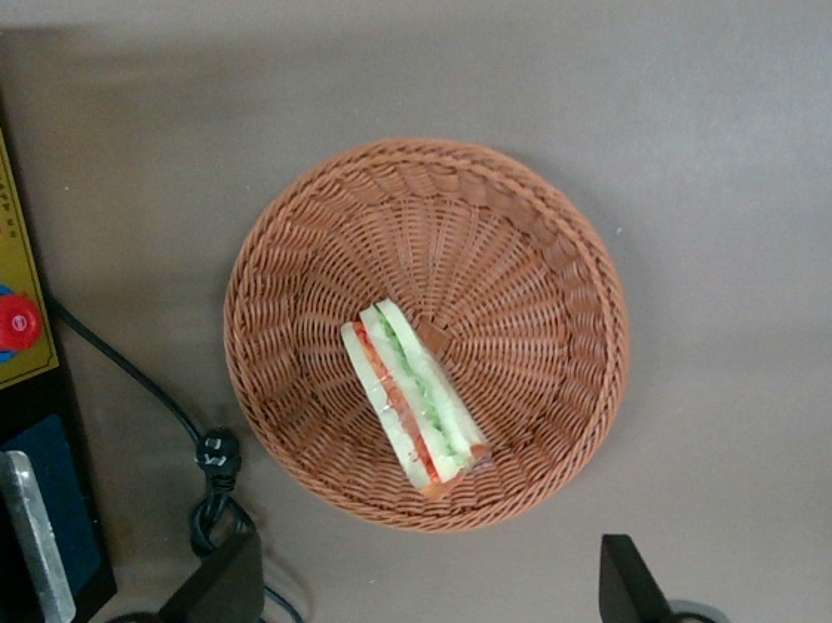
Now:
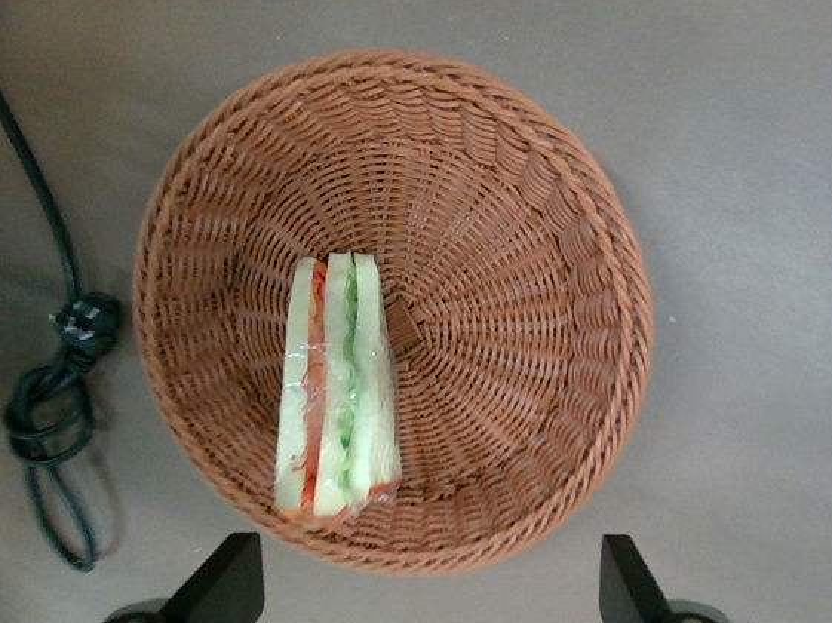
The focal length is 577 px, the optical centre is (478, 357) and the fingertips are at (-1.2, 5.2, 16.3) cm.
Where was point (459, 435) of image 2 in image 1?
[513, 392]
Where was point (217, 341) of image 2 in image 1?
[312, 417]
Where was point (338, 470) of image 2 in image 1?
[442, 447]
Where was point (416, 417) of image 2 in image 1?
[477, 396]
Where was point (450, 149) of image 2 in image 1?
[402, 198]
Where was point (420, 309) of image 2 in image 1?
[440, 317]
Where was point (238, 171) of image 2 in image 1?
[270, 291]
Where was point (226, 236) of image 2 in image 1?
[282, 340]
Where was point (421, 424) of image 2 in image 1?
[484, 399]
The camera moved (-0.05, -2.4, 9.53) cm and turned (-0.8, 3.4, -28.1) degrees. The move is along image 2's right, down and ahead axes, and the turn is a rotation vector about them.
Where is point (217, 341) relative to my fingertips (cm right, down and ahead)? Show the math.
In image 1: (312, 417)
Lens distortion: small
Without the rotation = (312, 417) rotated by (0.8, -3.4, 28.1) degrees = (269, 315)
Shift in x = 269 - 217 = 52 px
Pixels from centre = 269 - 478 = -209 px
Depth = (focal length × move right - pixels from centre × move ahead) / shift = (577 × (-0.05) - (-209) × 9.53) / 52 = (-28.85 - (-1991.77)) / 52 = 1962.92 / 52 = 37.7 cm
Right of the camera ≈ -17.2 cm
Down from the camera ≈ -1.0 cm
Offset = (right, down, depth) - fingertips = (-17.2, -1.0, 37.7) - (-1.2, 5.2, 16.3) = (-16.0, -6.2, 21.4) cm
Would the fingertips close on that exact spot? no
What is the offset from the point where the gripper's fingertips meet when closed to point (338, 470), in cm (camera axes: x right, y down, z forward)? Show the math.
In image 1: (442, 447)
Lens distortion: small
Without the rotation = (442, 447) rotated by (0.8, -3.4, 28.1) degrees = (372, 404)
Shift in y = 404 - 470 = -66 px
Pixels from centre = 404 - 357 = 47 px
Depth = (focal length × move down - pixels from centre × move ahead) / shift = (577 × (-2.4) - 47 × 9.53) / (-66) = (-1384.8 - 447.91) / (-66) = -1832.71 / (-66) = 27.8 cm
Right of the camera = (x - centre x) × depth / focal length = (338 - 478) × 27.8 / 577 = -6.7 cm
Down from the camera = (y - centre y) × depth / focal length = (470 - 357) × 27.8 / 577 = 5.4 cm
Offset = (right, down, depth) - fingertips = (-6.7, 5.4, 27.8) - (-1.2, 5.2, 16.3) = (-5.5, 0.2, 11.5) cm
Would the fingertips close on that exact spot? no
